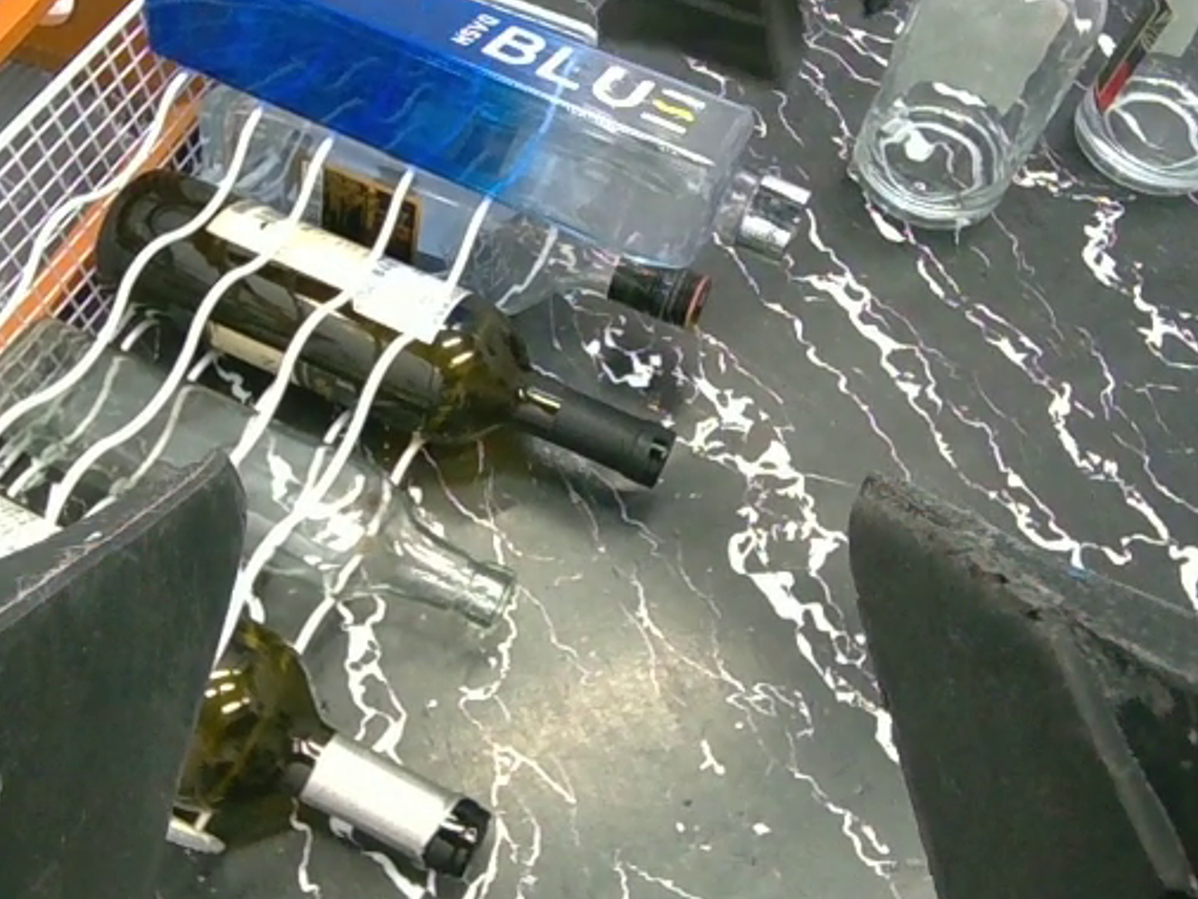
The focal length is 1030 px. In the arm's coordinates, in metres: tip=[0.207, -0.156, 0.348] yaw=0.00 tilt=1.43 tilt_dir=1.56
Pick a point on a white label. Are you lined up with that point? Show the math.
White label: pixel (402, 297)
Going straight down, the gripper lands at: (513, 807)
Offset right in the picture ≈ -0.056 m
Offset up in the picture ≈ 0.204 m
Picture right, in the arm's axes = (cos(yaw), sin(yaw)) = (cos(0.00), sin(0.00)) = (1.000, 0.000)
Picture up, in the arm's axes = (-sin(yaw), cos(yaw)) = (0.000, 1.000)
Move = offset right * picture right + offset up * picture up = -0.056 * (1.000, 0.000) + 0.204 * (0.000, 1.000) = (-0.056, 0.204) m
New position = tip + move = (0.207, -0.156) + (-0.056, 0.204) = (0.151, 0.048) m
Length of the move = sqrt((-0.056)^2 + 0.204^2) = 0.212 m
Lined up (within 0.02 m)? 0.212 >= 0.02, so no
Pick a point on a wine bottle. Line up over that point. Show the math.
Wine bottle: pixel (361, 520)
Going straight down, the gripper lands at: (513, 807)
Offset right in the picture ≈ -0.068 m
Offset up in the picture ≈ 0.106 m
Picture right, in the arm's axes = (cos(yaw), sin(yaw)) = (cos(0.00), sin(0.00)) = (1.000, 0.000)
Picture up, in the arm's axes = (-sin(yaw), cos(yaw)) = (0.000, 1.000)
Move = offset right * picture right + offset up * picture up = -0.068 * (1.000, 0.000) + 0.106 * (0.000, 1.000) = (-0.068, 0.106) m
New position = tip + move = (0.207, -0.156) + (-0.068, 0.106) = (0.139, -0.050) m
Length of the move = sqrt((-0.068)^2 + 0.106^2) = 0.126 m
Lined up before the move (within 0.02 m)? 0.126 >= 0.02, so no
